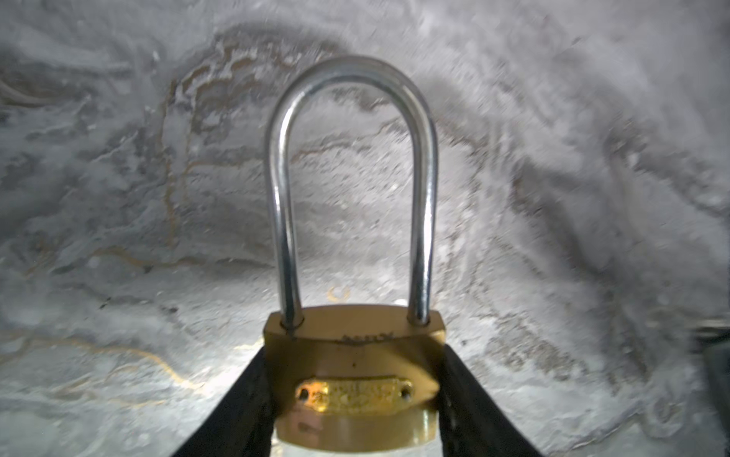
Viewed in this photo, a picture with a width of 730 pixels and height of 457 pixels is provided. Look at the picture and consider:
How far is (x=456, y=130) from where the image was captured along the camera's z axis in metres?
0.202

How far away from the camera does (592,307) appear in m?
0.279

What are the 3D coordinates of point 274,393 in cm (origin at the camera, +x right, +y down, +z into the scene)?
(-2.7, 4.5, 7.7)

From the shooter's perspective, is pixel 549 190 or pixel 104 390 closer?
pixel 104 390

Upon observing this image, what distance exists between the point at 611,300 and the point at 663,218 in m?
0.142

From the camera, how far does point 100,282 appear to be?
0.122 meters

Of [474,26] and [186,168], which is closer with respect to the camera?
[186,168]

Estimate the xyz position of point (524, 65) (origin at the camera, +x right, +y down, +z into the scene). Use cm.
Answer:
(14.5, -13.9, 23.0)

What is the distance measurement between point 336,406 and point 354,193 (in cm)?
11.8

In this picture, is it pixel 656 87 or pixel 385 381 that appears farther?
pixel 656 87

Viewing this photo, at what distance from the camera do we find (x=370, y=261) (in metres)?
0.177

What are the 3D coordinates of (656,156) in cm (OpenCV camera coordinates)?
(36.2, -8.4, 32.4)

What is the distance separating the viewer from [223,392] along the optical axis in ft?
0.476

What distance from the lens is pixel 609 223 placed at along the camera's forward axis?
28.8cm

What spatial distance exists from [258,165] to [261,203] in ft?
0.068

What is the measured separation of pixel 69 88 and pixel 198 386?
0.150 meters

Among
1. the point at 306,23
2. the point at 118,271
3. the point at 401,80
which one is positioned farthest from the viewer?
the point at 306,23

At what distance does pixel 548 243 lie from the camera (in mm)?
249

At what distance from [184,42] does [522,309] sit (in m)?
0.305

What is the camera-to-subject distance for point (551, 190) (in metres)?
0.249

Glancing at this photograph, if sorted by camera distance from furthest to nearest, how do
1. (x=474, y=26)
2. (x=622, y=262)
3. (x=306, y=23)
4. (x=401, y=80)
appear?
1. (x=622, y=262)
2. (x=474, y=26)
3. (x=306, y=23)
4. (x=401, y=80)

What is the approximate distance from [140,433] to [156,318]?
0.173 feet

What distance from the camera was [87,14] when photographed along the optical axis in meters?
0.114
